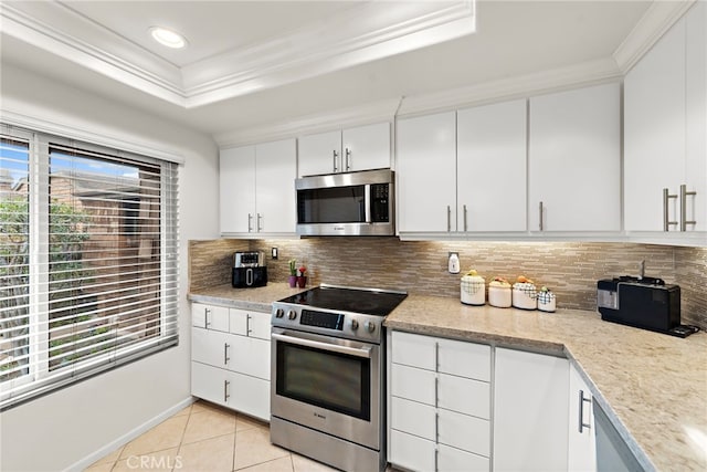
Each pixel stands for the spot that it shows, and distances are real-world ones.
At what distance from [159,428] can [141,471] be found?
0.42 metres

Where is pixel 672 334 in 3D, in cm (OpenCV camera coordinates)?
(149, 46, 139)

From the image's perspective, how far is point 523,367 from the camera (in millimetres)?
1437

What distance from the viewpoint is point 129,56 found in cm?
169

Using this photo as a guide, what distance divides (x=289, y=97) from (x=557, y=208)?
1730 mm

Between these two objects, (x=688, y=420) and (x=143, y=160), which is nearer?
(x=688, y=420)

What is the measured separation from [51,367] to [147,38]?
6.38ft

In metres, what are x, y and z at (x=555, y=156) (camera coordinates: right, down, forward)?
(1.12, -0.44, 1.67)

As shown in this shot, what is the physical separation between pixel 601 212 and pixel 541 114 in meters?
0.63

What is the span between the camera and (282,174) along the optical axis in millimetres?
2445

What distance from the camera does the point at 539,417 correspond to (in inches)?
55.8

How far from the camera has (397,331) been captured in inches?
67.4

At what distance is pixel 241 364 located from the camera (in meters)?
2.24

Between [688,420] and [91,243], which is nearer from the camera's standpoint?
[688,420]

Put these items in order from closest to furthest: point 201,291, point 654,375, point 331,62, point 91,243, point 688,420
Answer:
1. point 688,420
2. point 654,375
3. point 331,62
4. point 91,243
5. point 201,291

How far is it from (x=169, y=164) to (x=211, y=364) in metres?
1.63

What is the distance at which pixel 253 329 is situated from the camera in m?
2.18

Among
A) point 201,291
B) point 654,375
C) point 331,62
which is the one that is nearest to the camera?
point 654,375

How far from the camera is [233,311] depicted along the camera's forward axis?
2258 millimetres

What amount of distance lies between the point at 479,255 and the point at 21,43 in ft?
8.95

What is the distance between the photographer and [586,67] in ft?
5.13

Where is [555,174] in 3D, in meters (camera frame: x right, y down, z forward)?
(1.13, -0.35, 1.67)

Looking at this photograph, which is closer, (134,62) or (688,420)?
(688,420)
